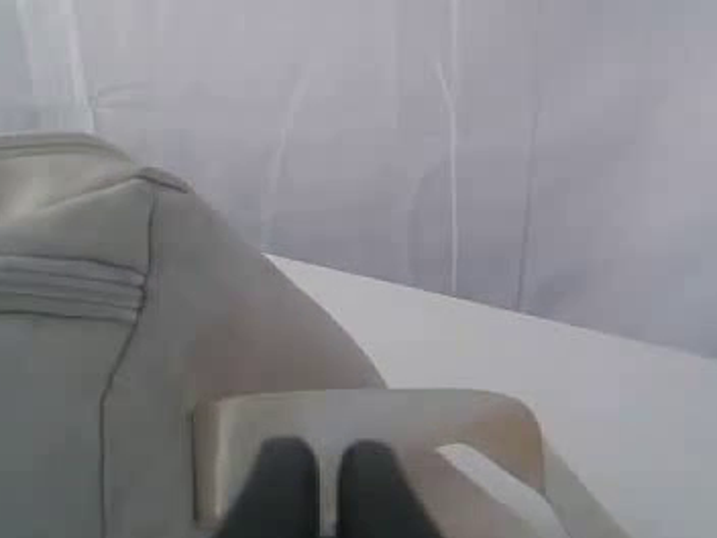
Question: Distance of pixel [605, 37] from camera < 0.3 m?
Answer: no

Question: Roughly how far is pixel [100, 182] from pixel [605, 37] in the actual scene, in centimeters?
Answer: 36.3

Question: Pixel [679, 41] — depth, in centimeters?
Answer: 53.6

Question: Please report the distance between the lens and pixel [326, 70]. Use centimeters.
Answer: 65.6

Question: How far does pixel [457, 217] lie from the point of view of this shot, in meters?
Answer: 0.659

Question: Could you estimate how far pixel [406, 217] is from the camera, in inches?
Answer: 26.7

